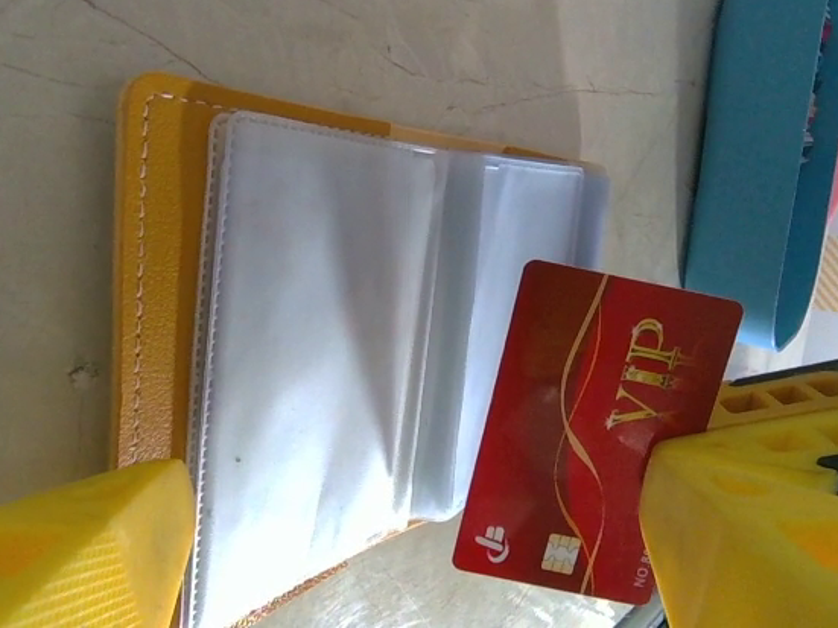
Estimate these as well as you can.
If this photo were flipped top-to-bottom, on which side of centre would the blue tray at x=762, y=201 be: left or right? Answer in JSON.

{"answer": "right"}

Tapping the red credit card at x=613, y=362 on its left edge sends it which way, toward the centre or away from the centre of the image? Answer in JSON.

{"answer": "away from the centre"}

